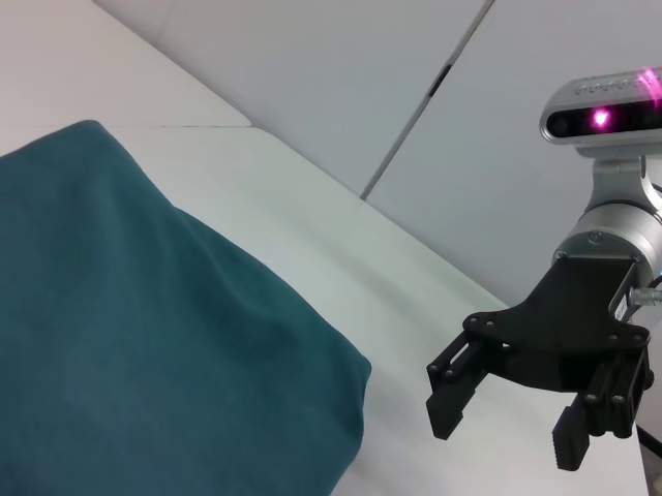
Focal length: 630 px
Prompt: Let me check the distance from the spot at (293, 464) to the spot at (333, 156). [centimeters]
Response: About 57.2 centimeters.

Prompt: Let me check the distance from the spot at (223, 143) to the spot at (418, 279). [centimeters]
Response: About 27.4 centimeters.

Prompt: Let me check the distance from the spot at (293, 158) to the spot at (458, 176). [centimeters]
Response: About 21.6 centimeters.

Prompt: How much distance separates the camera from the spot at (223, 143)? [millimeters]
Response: About 735 millimeters.

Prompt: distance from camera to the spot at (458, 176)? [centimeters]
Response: About 79.9 centimeters.

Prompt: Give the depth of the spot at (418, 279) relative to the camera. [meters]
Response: About 0.702 meters.

